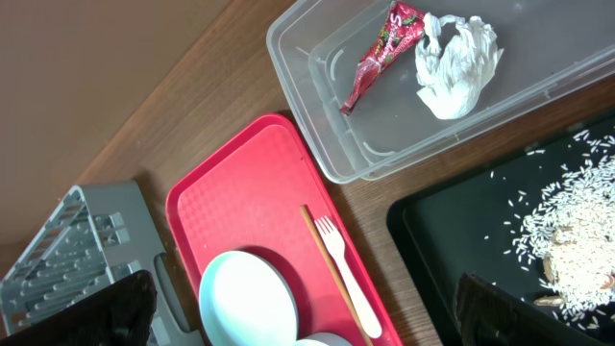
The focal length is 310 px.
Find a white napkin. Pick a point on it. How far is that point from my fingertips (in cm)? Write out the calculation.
Where the fingertips would meet: at (303, 286), depth ≈ 9.5 cm
White napkin: at (454, 76), depth ≈ 29.8 cm
Ahead = object depth - fingertip depth = 29.8 - 9.5 = 20.3 cm
Right of the fingertips ≈ 14.4 cm
Down from the fingertips ≈ -12.7 cm
Straight-line distance = √(ahead² + right² + down²) = √(20.3² + 14.4² + (-12.7)²) = 27.9 cm
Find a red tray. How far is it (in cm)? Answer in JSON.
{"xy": [235, 201], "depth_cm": 48.6}
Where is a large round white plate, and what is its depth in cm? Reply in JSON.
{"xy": [246, 302], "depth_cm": 47.8}
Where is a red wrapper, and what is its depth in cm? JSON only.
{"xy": [402, 30], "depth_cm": 34.1}
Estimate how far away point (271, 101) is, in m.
0.451
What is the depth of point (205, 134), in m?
0.519
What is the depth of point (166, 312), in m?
0.521
